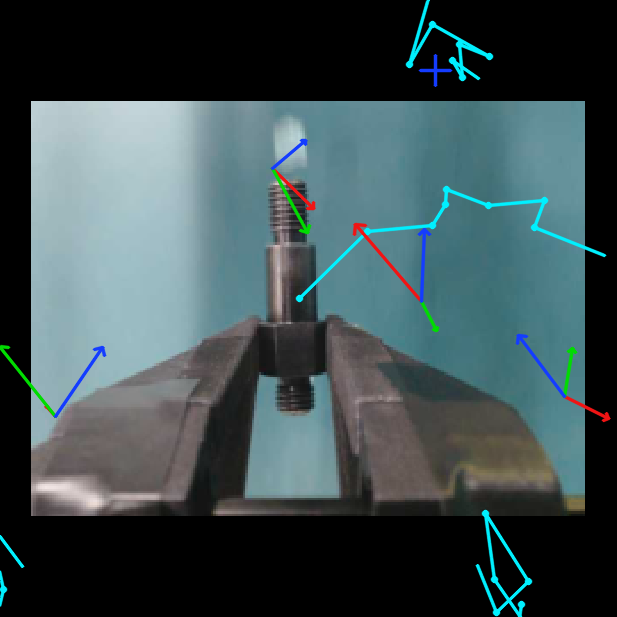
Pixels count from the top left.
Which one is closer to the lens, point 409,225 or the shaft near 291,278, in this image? The shaft near 291,278.
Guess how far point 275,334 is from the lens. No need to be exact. 6 inches.
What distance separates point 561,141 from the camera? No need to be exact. 10 inches.
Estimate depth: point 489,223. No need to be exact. 9 inches.
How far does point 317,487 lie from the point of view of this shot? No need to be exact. 9 inches.
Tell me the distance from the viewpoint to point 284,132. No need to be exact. 9 inches.
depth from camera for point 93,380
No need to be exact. 9 inches.
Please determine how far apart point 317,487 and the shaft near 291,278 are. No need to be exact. 4 inches.
